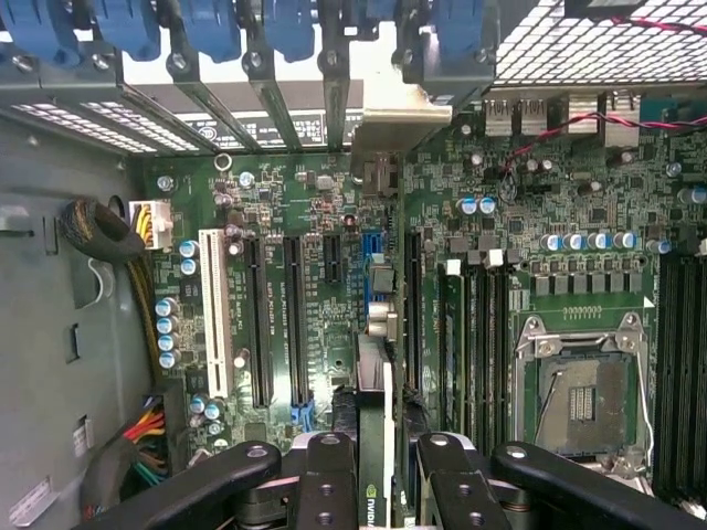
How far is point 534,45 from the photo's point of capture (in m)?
0.148

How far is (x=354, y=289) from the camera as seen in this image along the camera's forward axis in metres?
0.232

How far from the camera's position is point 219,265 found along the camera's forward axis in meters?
0.215

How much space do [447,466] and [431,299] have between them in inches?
5.67

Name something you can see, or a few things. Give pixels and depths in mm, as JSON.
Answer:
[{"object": "motherboard", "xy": [584, 188], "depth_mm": 226}]

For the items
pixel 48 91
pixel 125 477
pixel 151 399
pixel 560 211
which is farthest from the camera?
pixel 560 211

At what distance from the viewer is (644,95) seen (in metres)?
0.203

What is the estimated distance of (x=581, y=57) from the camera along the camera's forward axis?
0.162 meters

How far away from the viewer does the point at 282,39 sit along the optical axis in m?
0.106

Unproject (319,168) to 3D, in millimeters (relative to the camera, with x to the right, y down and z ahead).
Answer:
(-17, -53, 226)

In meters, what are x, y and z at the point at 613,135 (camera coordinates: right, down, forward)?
(0.122, -0.063, 0.201)

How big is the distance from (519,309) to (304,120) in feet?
0.498

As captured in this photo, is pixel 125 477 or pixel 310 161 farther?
pixel 310 161

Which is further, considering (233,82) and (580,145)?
(580,145)

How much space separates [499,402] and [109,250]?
20.5 cm

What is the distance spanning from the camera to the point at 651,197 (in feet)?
0.770

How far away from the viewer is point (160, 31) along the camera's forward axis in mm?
111

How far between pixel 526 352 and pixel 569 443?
59mm
